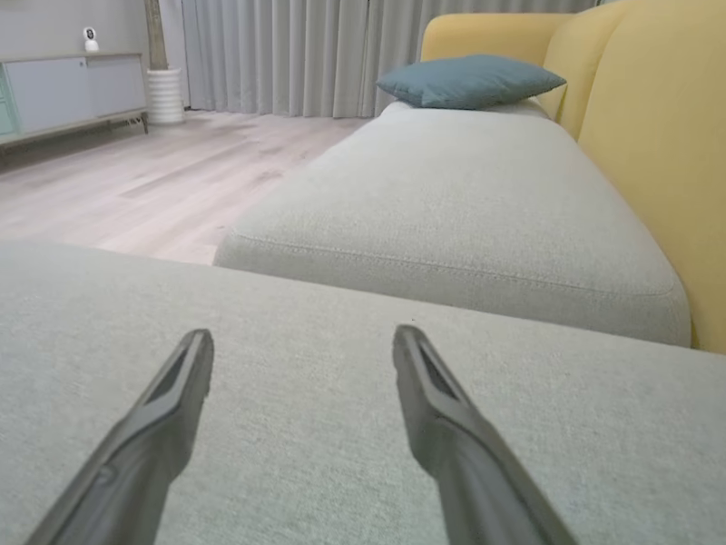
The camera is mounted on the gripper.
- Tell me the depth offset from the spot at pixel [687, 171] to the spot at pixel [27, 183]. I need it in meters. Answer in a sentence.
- The spot at pixel [27, 183] is more remote from the camera than the spot at pixel [687, 171] by 1.2m.
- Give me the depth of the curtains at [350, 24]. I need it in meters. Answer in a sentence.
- The range from the camera to the curtains at [350, 24] is 3.4m.
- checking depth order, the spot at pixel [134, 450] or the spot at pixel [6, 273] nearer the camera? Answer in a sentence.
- Between the spot at pixel [134, 450] and the spot at pixel [6, 273], the one closer to the camera is the spot at pixel [134, 450].
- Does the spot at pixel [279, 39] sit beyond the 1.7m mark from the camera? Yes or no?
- Yes.
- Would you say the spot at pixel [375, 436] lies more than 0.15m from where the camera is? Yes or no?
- Yes.
